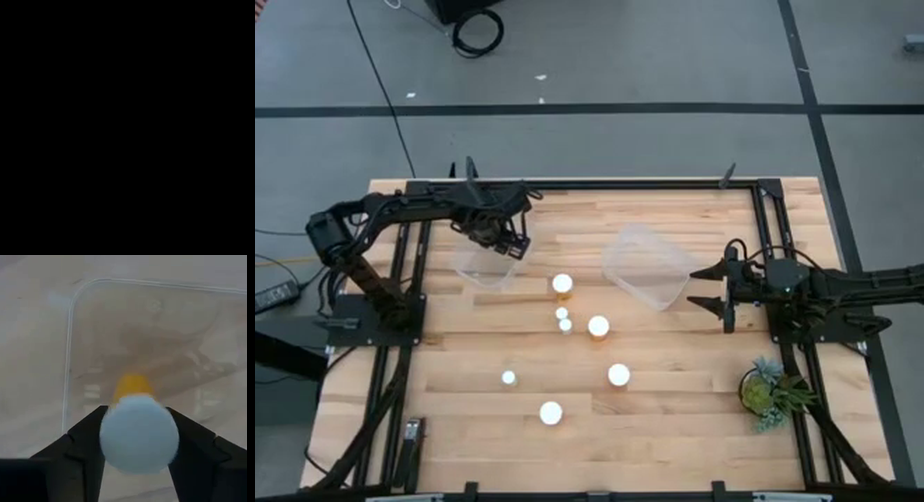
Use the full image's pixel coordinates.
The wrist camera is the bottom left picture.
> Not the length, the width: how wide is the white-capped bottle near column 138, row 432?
1.1 inches.
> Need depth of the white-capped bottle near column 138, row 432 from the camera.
2.9 inches.
